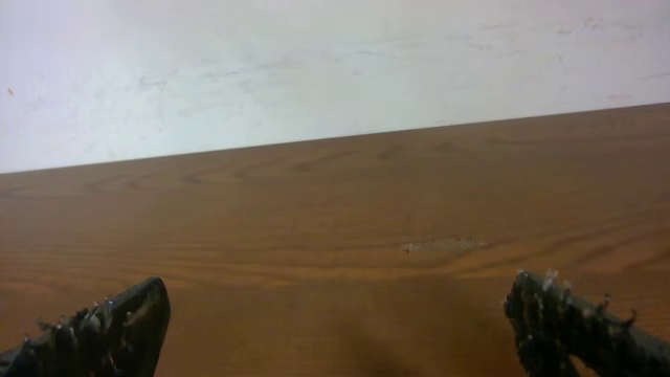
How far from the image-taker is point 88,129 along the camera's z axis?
2.174 ft

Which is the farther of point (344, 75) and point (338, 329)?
point (344, 75)

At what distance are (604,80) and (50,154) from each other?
103.4 centimetres

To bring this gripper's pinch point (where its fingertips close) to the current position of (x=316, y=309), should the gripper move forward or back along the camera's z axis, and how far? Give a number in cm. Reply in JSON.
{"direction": "forward", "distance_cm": 20.5}

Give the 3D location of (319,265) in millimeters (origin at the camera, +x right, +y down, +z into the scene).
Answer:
(-12, 79, 345)

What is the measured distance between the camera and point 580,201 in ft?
1.186

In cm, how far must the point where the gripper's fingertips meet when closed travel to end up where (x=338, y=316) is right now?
20.9

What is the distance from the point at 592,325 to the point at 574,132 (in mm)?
534

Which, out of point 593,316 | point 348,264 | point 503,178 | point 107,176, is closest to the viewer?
point 593,316

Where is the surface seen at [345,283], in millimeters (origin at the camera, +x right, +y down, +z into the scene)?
(13, 90, 319)

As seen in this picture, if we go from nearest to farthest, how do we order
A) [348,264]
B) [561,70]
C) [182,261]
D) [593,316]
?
1. [593,316]
2. [348,264]
3. [182,261]
4. [561,70]

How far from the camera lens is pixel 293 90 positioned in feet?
1.906

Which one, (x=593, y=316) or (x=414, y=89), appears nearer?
(x=593, y=316)

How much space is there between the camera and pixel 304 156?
0.570 metres

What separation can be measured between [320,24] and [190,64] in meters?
0.235

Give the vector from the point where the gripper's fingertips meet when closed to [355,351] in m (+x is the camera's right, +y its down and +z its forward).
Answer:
(0.018, 0.091, 0.165)

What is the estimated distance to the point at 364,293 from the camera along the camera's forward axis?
12.03 inches

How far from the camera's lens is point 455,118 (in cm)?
57.8

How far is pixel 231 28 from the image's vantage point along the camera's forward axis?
21.39 inches

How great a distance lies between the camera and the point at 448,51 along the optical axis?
20.80 inches

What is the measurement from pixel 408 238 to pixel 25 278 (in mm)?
458

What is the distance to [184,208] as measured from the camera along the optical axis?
1.589 ft

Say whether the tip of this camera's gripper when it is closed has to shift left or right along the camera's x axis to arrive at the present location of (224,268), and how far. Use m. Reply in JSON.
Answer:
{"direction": "left", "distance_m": 0.115}

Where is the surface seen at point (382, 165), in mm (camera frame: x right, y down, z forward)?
(74, -31, 499)

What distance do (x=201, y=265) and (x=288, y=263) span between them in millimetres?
101

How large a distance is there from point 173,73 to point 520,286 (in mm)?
637
